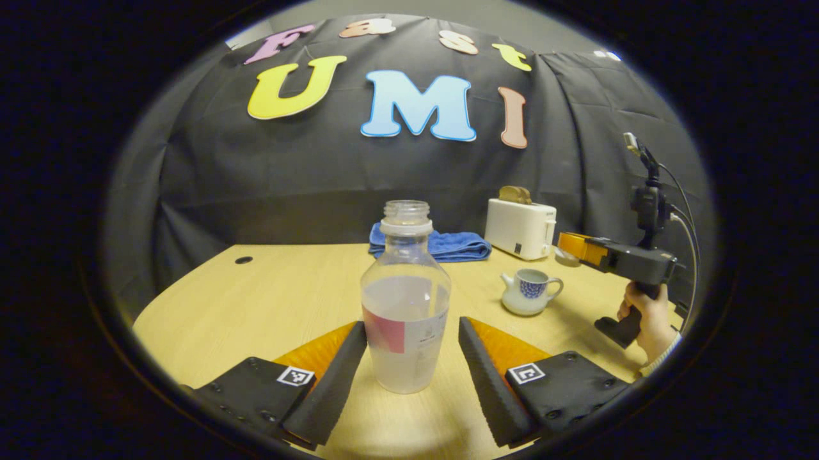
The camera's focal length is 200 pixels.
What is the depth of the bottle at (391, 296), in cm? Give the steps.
Actual span ~ 5.7 cm
Edges: (361, 296), (448, 296)
Span in pixels = 448 - 361 = 87 px
Depth = focal length * actual span / span in pixels = 200 * 5.7 / 87 = 13.1 cm
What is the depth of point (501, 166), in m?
0.619
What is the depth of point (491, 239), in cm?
65.0
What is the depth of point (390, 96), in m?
0.495
